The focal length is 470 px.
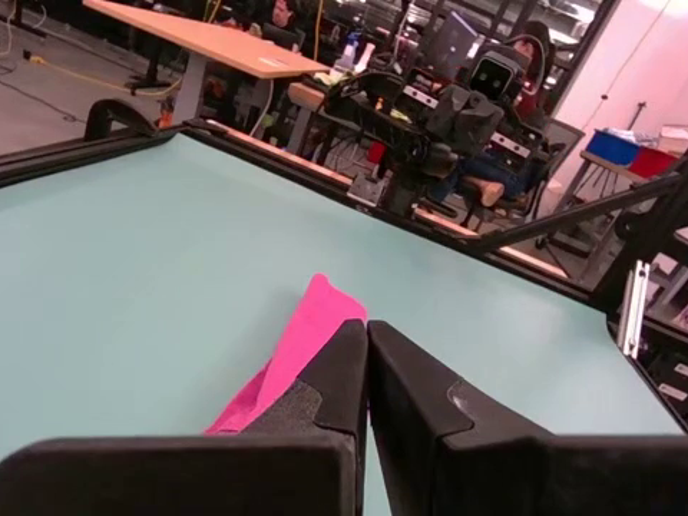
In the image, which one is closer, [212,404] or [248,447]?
[248,447]

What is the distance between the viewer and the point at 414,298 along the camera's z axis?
555 mm

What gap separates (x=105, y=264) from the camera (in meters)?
0.37

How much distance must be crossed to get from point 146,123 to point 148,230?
0.889ft

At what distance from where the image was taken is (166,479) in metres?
0.04

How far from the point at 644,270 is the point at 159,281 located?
28.20 inches

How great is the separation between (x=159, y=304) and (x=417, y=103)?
0.41 meters

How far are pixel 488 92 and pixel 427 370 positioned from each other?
59.2 cm

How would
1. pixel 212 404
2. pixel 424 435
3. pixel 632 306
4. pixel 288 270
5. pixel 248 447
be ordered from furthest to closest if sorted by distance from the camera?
pixel 632 306 > pixel 288 270 > pixel 212 404 > pixel 424 435 > pixel 248 447

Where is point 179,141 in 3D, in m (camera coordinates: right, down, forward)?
(-0.263, -0.187, 0.730)

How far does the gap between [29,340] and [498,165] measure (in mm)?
526

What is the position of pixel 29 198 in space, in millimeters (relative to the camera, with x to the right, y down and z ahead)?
(-291, -55, 412)

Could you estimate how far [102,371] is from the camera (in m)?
0.28

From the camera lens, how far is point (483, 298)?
0.64m

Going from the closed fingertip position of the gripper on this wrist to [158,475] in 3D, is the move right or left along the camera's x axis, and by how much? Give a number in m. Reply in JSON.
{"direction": "left", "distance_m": 0.019}

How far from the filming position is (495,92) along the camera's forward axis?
0.59 meters

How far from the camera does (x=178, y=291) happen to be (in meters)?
0.38

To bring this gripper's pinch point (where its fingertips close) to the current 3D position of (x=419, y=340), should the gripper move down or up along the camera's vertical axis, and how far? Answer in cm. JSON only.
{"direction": "down", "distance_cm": 6.3}

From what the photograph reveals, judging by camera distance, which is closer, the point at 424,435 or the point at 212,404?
the point at 424,435

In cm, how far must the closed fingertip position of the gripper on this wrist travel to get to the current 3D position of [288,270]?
38.7

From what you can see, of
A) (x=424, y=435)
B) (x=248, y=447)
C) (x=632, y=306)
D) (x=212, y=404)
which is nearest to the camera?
(x=248, y=447)

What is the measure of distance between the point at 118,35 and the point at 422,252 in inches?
186.20

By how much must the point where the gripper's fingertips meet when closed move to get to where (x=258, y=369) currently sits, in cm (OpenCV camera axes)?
(-6.8, 6.2, 22.8)

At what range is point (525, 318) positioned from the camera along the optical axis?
25.19 inches

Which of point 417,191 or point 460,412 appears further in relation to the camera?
point 417,191

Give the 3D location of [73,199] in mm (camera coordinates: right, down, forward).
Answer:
(-266, -57, 441)

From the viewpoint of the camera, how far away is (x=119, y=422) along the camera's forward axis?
252 mm
